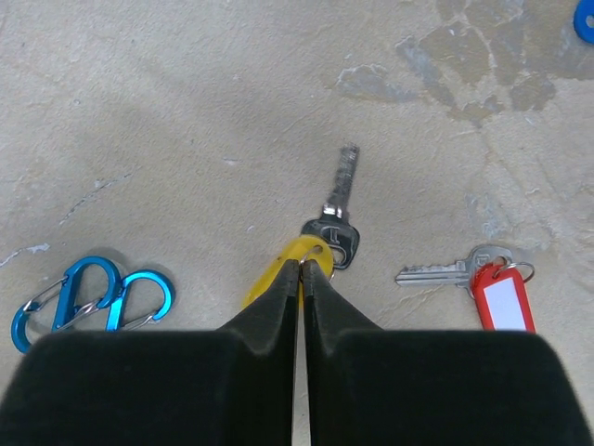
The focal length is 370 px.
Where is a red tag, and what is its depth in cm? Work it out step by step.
Location: (499, 296)
Opposite edges: (477, 306), (526, 294)
Size in pixels = √((526 − 477)² + (306 − 294)²) = 50 px
Physical size ≈ 2.3 cm
Distance from the camera = focal length × physical size / size in pixels = 370 × 2.3 / 50 = 17.0 cm
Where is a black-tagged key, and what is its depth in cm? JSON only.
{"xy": [332, 227], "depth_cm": 15.5}
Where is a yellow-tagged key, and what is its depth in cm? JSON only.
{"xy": [303, 248], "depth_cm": 15.3}
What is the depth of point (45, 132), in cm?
14.2
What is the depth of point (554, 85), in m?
0.153
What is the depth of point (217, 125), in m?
0.146
